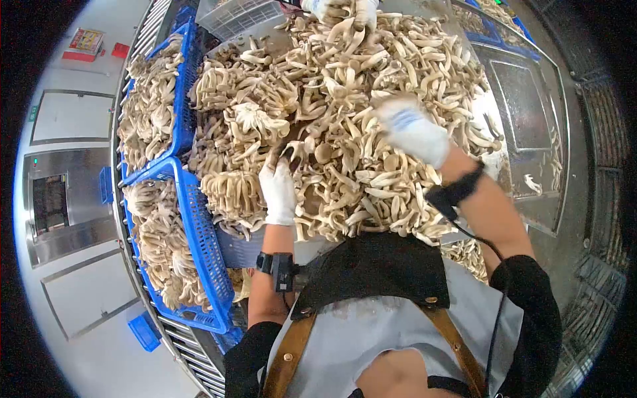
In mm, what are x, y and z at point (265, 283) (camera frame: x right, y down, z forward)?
(-108, 141, 338)

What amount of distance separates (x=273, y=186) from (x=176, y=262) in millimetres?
461

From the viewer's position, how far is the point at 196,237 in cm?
48.9

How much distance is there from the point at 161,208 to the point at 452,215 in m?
0.797

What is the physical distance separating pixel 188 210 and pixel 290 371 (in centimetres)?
49.5

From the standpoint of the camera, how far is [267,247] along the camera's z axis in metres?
0.361

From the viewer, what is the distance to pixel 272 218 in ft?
1.174

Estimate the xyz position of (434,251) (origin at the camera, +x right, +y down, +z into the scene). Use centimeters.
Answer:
(30.4, 12.7, 49.9)

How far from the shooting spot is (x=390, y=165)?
1.421 feet

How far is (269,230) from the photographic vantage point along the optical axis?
36.4cm

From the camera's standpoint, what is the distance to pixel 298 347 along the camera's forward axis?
0.190m

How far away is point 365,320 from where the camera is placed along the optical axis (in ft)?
0.691

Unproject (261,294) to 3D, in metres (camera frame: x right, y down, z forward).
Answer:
(-0.114, 0.159, 0.330)

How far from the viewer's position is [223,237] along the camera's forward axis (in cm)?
63.6

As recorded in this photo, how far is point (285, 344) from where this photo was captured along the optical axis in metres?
0.193
